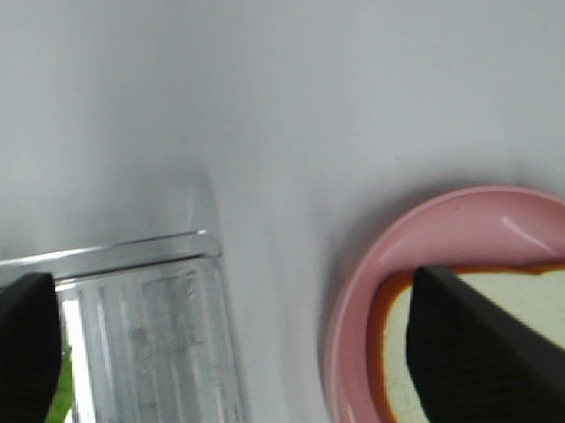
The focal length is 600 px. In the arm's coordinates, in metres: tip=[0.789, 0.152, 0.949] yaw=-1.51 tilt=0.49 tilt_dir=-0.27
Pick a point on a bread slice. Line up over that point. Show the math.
Bread slice: pixel (550, 297)
Where the gripper would land: (156, 249)
Gap right in the image ~ 0.217 m
Gap up in the image ~ -0.024 m
Image right, in the arm's axes = (cos(yaw), sin(yaw)) = (cos(-1.51), sin(-1.51)) = (0.061, -0.998)
Image up, in the arm's axes = (-sin(yaw), cos(yaw)) = (0.998, 0.061)
Move = gap right * image right + gap up * image up = 0.217 * (0.061, -0.998) + (-0.024) * (0.998, 0.061) = (-0.011, -0.218) m
Goal = tip + move = (0.789, 0.152) + (-0.011, -0.218) = (0.778, -0.066) m
Length of the move = sqrt((-0.011)**2 + (-0.218)**2) = 0.218 m
Lined up to begin with (within 0.02 m)? 0.218 >= 0.02, so no
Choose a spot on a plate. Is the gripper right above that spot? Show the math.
Plate: pixel (494, 224)
Where the gripper would land: (156, 249)
Gap right in the image ~ 0.197 m
Gap up in the image ~ 0.015 m
Image right, in the arm's axes = (cos(yaw), sin(yaw)) = (cos(-1.51), sin(-1.51)) = (0.061, -0.998)
Image up, in the arm's axes = (-sin(yaw), cos(yaw)) = (0.998, 0.061)
Move = gap right * image right + gap up * image up = 0.197 * (0.061, -0.998) + 0.015 * (0.998, 0.061) = (0.027, -0.196) m
Goal = tip + move = (0.789, 0.152) + (0.027, -0.196) = (0.816, -0.044) m
Length of the move = sqrt(0.027**2 + (-0.196)**2) = 0.198 m
Lined up (within 0.02 m)? 0.198 >= 0.02, so no
